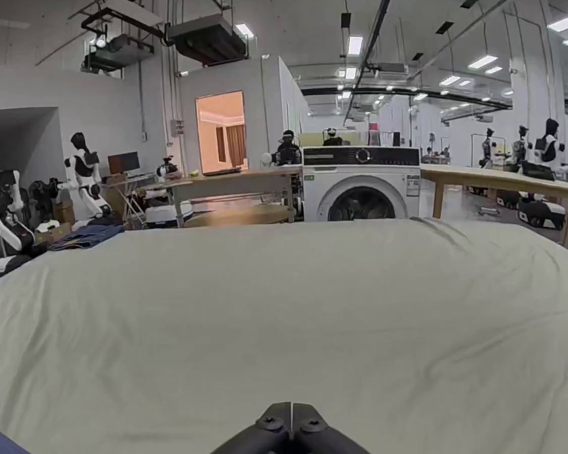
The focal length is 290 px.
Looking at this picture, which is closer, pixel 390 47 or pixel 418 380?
pixel 418 380

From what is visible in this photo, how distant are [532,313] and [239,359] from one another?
47.6cm

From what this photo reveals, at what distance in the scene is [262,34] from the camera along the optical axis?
7.33 metres

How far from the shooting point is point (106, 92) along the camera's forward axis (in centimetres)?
479.0

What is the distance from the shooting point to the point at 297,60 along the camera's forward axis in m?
7.61

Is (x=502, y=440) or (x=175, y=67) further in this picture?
(x=175, y=67)

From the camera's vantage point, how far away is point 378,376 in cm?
27.5

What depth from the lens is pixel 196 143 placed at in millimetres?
6345

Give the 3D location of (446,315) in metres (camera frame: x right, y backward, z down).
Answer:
(0.249, -0.378, 0.126)

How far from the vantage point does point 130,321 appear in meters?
0.42

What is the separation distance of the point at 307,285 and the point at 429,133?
308.62 inches

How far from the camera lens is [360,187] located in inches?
54.38

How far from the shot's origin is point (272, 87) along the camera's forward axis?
19.288ft

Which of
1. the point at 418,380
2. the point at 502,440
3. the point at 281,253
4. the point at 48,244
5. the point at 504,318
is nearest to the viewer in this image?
the point at 502,440

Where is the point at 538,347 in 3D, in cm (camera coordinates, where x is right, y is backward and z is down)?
(35.7, -26.8, 14.7)

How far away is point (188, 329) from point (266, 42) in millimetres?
9018

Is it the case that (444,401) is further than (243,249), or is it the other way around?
(243,249)

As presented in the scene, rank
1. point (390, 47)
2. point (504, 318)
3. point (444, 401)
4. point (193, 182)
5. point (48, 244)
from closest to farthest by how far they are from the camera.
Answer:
point (444, 401) → point (504, 318) → point (193, 182) → point (48, 244) → point (390, 47)

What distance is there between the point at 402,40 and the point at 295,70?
10.577ft

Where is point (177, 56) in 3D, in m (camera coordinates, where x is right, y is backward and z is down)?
(-2.426, -5.778, -4.084)

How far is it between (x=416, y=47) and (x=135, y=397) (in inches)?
368.09

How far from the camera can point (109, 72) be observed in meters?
5.12

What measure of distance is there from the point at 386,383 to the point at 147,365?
0.973ft
